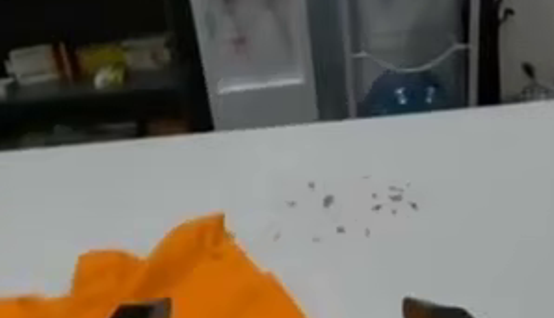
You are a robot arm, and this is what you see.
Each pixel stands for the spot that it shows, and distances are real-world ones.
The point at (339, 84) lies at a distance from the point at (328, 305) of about 1.7m.
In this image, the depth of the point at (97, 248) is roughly 0.5m.
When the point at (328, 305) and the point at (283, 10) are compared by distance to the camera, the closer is the point at (328, 305).
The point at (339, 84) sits 2.0m from the camera.
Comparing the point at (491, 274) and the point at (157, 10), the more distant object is the point at (157, 10).
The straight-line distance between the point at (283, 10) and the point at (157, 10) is 0.5m.
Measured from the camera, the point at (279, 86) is 1.7m away.
